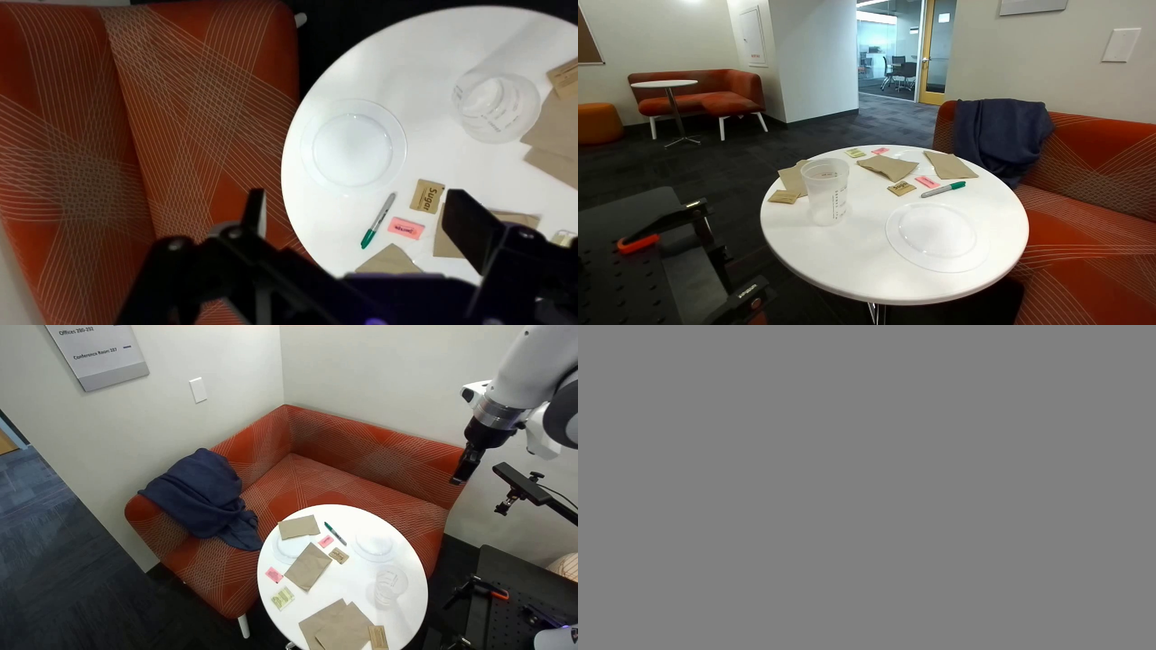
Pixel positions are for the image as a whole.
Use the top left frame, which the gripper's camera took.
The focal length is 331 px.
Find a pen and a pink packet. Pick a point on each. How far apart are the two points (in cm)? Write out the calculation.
Pen: pixel (379, 219), depth ≈ 64.3 cm
Pink packet: pixel (406, 229), depth ≈ 64.2 cm
Offset in the image plane ≈ 5.6 cm
Depth offset = 64.3 − 64.2 = 0.1 cm
Total distance = √(offset in the image plane² + depth offset²) = √(5.6² + 0.1²) = 5.6 cm
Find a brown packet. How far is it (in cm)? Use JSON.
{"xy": [426, 196], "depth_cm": 60.8}
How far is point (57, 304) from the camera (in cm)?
81.9
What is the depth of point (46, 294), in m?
0.795
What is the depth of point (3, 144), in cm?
65.5
